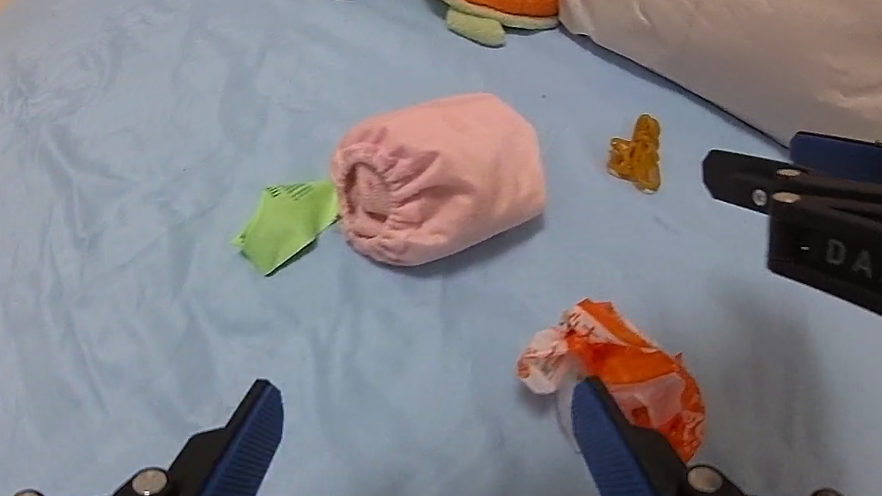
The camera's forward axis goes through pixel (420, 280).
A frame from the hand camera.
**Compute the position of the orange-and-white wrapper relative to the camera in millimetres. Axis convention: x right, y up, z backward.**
(74, -33, -200)

